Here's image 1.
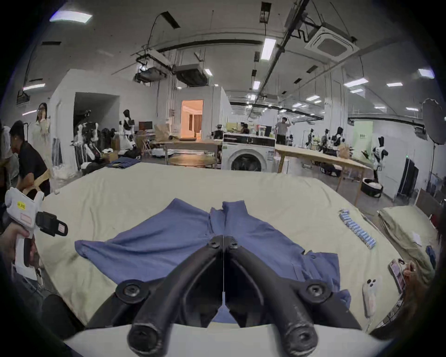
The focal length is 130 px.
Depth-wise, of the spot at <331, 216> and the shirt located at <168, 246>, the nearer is the shirt located at <168, 246>.
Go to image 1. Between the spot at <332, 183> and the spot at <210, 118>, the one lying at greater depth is the spot at <210, 118>.
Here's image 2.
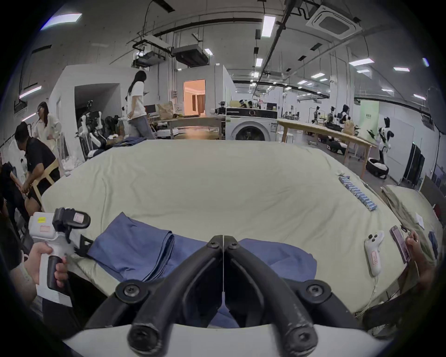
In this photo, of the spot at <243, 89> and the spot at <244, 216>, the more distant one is the spot at <243, 89>.
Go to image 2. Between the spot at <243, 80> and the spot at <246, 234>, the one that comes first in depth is the spot at <246, 234>.
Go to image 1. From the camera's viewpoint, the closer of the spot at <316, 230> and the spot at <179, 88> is the spot at <316, 230>.
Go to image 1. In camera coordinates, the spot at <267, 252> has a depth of 0.31 meters.
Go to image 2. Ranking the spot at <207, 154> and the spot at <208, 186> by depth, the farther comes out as the spot at <207, 154>.
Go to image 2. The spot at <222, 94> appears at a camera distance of 5.34 meters.
